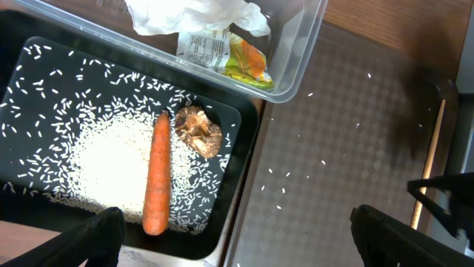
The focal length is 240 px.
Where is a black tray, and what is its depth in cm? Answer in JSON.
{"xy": [47, 215], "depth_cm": 24.9}
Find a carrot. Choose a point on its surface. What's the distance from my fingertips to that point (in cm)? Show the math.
Where the fingertips would meet: pixel (236, 219), depth ≈ 9.5 cm
Carrot: pixel (158, 182), depth ≈ 26.2 cm
Ahead = object depth − fingertip depth = 26.2 − 9.5 = 16.7 cm
Right of the fingertips ≈ -8.6 cm
Down from the fingertips ≈ 2.0 cm
Straight-line distance = √(ahead² + right² + down²) = √(16.7² + (-8.6)² + 2.0²) = 18.9 cm
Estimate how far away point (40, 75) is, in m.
0.253
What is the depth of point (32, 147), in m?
0.254
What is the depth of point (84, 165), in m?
0.266
